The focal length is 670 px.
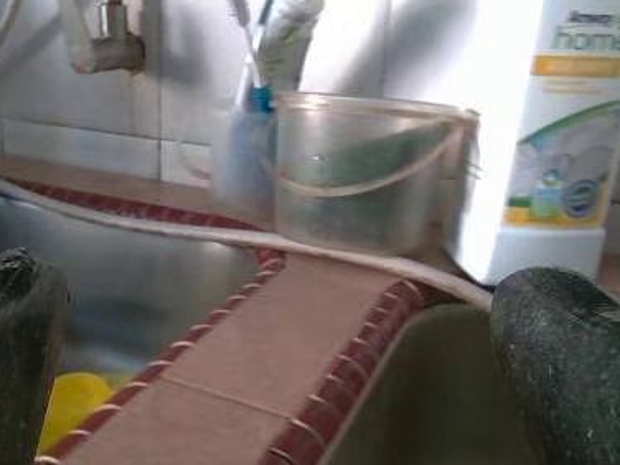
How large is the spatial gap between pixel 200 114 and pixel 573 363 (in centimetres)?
49.8

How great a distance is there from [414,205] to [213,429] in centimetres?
20.0

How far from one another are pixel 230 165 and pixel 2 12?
0.976ft

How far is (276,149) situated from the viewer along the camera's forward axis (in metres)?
0.43

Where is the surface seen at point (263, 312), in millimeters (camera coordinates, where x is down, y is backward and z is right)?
(42, -352, -25)

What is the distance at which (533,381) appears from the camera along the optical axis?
91mm

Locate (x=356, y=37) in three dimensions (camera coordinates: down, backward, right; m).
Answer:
(-0.140, -0.489, 0.032)

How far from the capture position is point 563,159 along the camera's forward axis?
1.223ft

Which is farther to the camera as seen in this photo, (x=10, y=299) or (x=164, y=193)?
(x=164, y=193)

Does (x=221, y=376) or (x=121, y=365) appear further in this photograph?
(x=121, y=365)

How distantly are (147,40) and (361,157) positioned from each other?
256 millimetres

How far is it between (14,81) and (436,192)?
1.397ft

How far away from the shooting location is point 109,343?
53.5 cm

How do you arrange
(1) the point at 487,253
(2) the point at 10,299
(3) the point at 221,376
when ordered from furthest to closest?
(1) the point at 487,253, (3) the point at 221,376, (2) the point at 10,299

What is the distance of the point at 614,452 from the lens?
75mm

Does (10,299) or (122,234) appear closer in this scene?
(10,299)

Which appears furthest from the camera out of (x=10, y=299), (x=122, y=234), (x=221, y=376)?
(x=122, y=234)

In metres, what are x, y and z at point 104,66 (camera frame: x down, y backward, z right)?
(-0.130, -0.509, -0.161)

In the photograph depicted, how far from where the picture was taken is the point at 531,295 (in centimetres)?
9.5

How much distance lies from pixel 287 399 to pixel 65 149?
42.8cm

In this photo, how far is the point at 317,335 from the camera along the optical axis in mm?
332

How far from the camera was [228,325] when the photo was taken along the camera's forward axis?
33.6 cm

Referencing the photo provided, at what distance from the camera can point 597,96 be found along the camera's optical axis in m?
0.36
